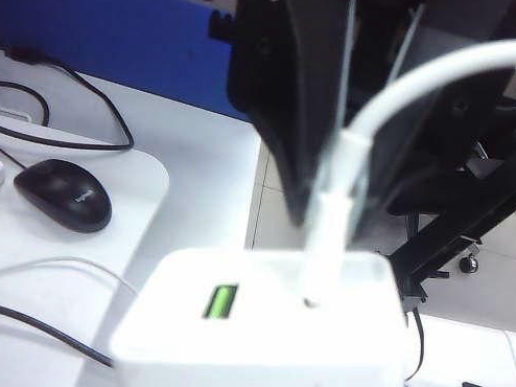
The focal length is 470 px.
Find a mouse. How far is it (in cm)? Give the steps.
Position in the image: (63, 188)
Edge pixels: (32, 165), (107, 223)
Apparent size = √((107 - 32)² + (223 - 165)²) = 95 px
Actual size ≈ 10.5 cm
Depth = focal length · actual size / apparent size = 470 · 10.5 / 95 = 51.9 cm
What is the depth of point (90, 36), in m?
0.703
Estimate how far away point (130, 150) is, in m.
0.614
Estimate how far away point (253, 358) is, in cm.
7.1
